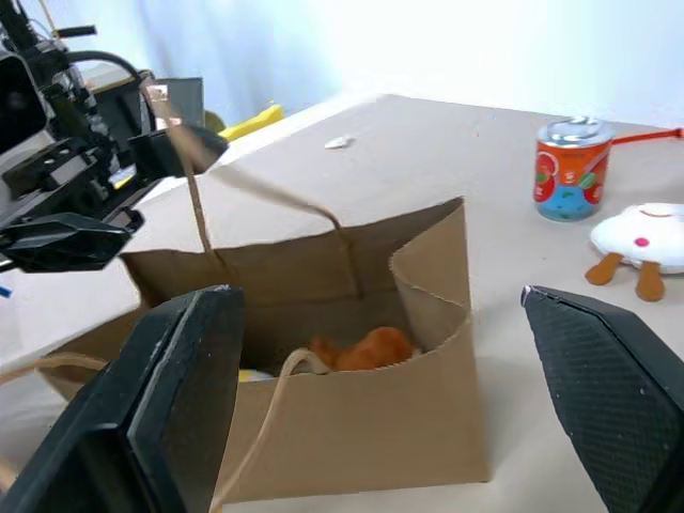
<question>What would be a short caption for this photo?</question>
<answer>Robot gripper over an open paper bag</answer>
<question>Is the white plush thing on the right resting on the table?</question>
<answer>Yes, it is lying on the table near the right edge of the photo.</answer>
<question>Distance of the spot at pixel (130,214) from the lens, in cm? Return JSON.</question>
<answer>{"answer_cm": 24.8}</answer>
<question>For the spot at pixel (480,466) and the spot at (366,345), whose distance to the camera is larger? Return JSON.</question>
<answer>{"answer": "spot at (366,345)"}</answer>
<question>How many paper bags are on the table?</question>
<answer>One bag</answer>
